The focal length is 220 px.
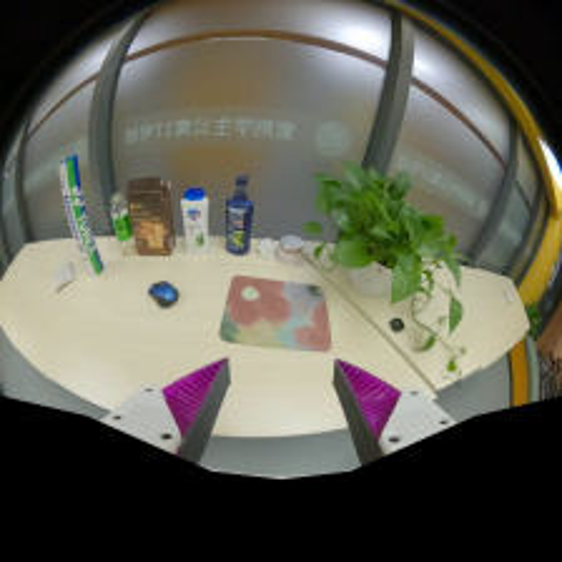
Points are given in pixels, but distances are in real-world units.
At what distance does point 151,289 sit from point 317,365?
43.3 cm

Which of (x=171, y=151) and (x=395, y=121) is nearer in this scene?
(x=395, y=121)

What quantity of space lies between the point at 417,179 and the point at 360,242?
0.55 meters

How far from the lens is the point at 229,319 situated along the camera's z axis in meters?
0.49

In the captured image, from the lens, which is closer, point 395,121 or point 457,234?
point 395,121

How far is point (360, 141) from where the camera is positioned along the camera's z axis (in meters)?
0.61

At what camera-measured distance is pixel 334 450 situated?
0.96 metres

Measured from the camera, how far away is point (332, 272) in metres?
0.69

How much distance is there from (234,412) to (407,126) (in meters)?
0.99

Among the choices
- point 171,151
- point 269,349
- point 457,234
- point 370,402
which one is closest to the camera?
point 370,402

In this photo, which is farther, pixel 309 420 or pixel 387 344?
pixel 387 344

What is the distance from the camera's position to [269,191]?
726mm

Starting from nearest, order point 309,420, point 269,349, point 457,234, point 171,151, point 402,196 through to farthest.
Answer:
point 309,420 < point 269,349 < point 402,196 < point 171,151 < point 457,234

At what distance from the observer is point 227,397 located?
365 mm

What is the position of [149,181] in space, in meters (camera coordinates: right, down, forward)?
(-0.340, -0.253, 0.447)

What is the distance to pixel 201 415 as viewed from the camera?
3.40 inches

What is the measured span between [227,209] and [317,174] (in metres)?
0.30

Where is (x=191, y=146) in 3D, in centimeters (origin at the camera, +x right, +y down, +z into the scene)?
(-29.1, -43.4, 57.3)

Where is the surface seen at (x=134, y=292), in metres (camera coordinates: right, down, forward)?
(-0.397, 0.032, 0.495)

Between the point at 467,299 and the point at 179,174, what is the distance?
129.2cm

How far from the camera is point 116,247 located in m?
0.61

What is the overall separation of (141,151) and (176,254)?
16.05 inches

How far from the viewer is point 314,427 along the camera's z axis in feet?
1.13
